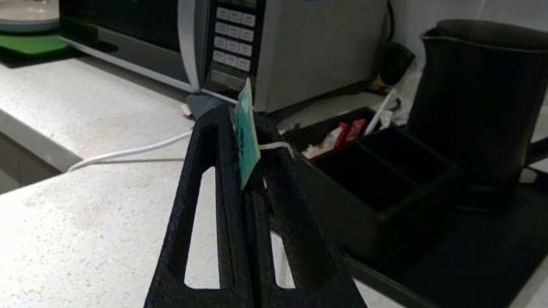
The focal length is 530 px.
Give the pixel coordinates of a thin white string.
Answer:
[273, 147]

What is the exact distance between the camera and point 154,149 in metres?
0.618

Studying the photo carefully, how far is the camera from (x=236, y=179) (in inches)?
4.23

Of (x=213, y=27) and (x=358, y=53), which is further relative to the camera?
(x=358, y=53)

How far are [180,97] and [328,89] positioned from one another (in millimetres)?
228

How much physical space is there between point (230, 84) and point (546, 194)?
1.303 feet

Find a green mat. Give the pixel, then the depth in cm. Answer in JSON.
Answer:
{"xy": [9, 42], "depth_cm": 91.8}

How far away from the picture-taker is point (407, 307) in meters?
0.446

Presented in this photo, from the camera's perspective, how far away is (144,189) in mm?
553

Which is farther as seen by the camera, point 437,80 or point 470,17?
point 470,17

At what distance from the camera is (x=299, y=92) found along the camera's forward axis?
76.8 cm

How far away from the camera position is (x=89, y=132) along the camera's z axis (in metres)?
0.663

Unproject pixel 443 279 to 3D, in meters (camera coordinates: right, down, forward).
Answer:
(0.142, 0.108, 0.483)

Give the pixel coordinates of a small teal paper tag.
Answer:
[244,133]

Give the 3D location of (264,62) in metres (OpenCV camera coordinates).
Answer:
(-0.015, -0.116, 0.682)

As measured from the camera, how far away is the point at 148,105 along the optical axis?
76.8 cm

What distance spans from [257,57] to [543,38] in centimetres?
30.6

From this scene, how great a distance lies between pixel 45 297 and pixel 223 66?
41.4 centimetres

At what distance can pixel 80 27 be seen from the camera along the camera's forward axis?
889mm

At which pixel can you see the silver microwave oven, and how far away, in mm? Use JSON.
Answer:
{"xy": [228, 0], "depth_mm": 679}

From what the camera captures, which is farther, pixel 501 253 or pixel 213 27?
pixel 213 27
